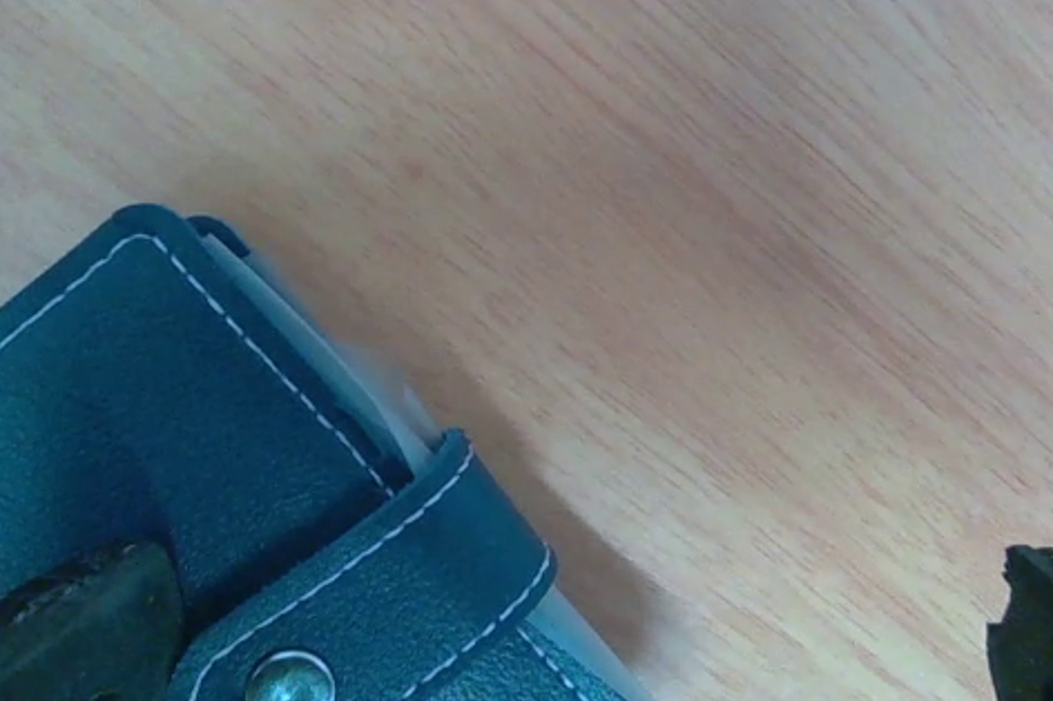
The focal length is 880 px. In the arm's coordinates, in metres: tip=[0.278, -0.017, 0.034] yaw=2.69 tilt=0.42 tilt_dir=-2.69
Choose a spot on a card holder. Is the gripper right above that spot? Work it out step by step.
Card holder: at (117, 472)
Going straight down, the gripper lands at: (563, 558)
Error right in the image ~ -0.048 m
Error up in the image ~ 0.014 m
Image right, in the arm's axes = (cos(yaw), sin(yaw)) = (cos(2.69), sin(2.69)) = (-0.900, 0.436)
Image up, in the arm's axes = (-sin(yaw), cos(yaw)) = (-0.436, -0.900)
Move = error right * image right + error up * image up = -0.048 * (-0.900, 0.436) + 0.014 * (-0.436, -0.900) = (0.037, -0.034) m
New position = tip + move = (0.278, -0.017) + (0.037, -0.034) = (0.315, -0.051) m
Length of the move = sqrt(0.037**2 + (-0.034)**2) = 0.050 m
Lined up (within 0.02 m)? 0.050 >= 0.02, so no
